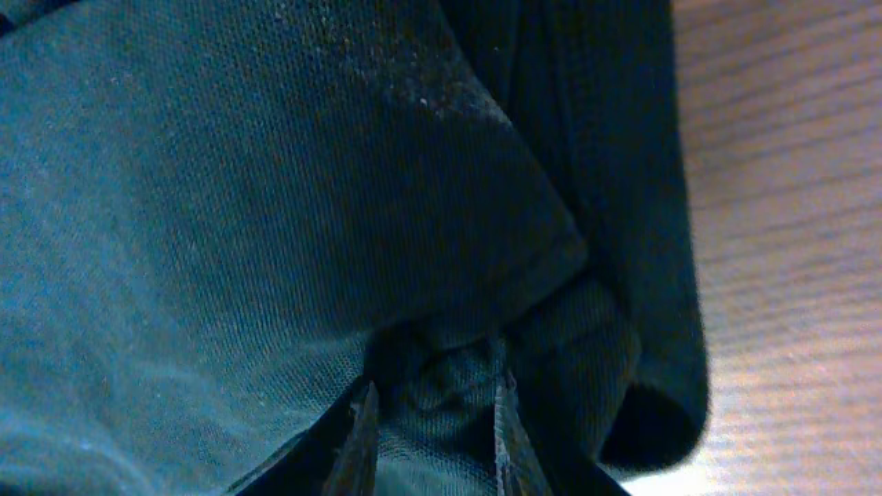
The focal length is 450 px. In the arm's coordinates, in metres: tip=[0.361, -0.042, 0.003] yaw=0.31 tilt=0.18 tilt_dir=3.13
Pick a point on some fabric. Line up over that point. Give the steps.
Fabric: at (332, 186)
Where the gripper would land: (435, 409)
Error right in the image ≈ -0.019 m
Error up in the image ≈ 0.047 m
Image right, in the arm's axes = (cos(yaw), sin(yaw)) = (cos(0.31), sin(0.31)) = (0.952, 0.305)
Image up, in the arm's axes = (-sin(yaw), cos(yaw)) = (-0.305, 0.952)
Move = error right · image right + error up · image up = -0.019 · (0.952, 0.305) + 0.047 · (-0.305, 0.952) = (-0.032, 0.039) m
New position = tip + move = (0.361, -0.042) + (-0.032, 0.039) = (0.329, -0.003) m
Length of the move = √((-0.032)² + 0.039²) = 0.050 m
Lined up before moving (within 0.02 m)? 0.050 ≥ 0.02, so no
